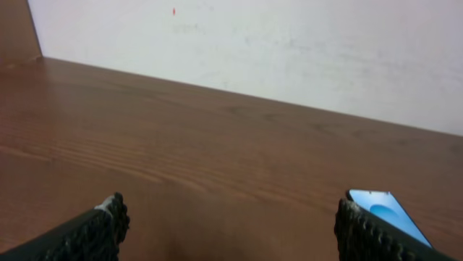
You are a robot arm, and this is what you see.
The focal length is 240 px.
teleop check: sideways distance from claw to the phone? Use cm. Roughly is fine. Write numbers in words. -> Twenty-one centimetres right
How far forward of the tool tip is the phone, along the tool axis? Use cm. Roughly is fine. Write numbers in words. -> Nineteen centimetres
